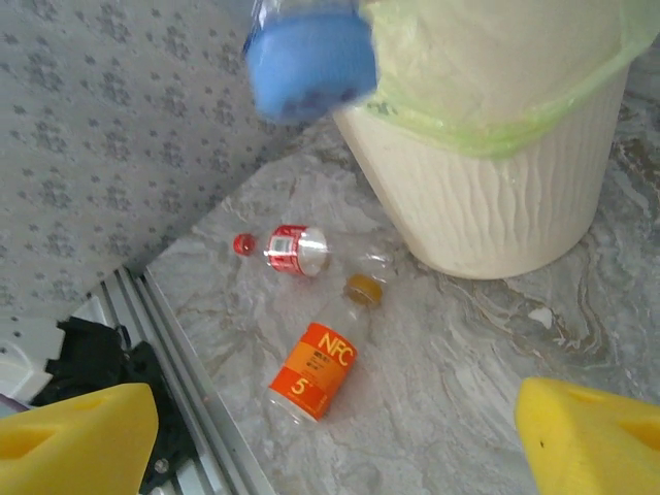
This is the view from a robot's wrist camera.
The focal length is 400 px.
Side of the orange-labelled NFC juice bottle at pixel (317, 366) the gripper is on (as seen in the image): right
In distance from the camera, the blue bottle at pixel (307, 51) compared with the orange-labelled NFC juice bottle at pixel (317, 366) is closer.
Vertical direction in the photo, the orange-labelled NFC juice bottle at pixel (317, 366) to the blue bottle at pixel (307, 51): up.
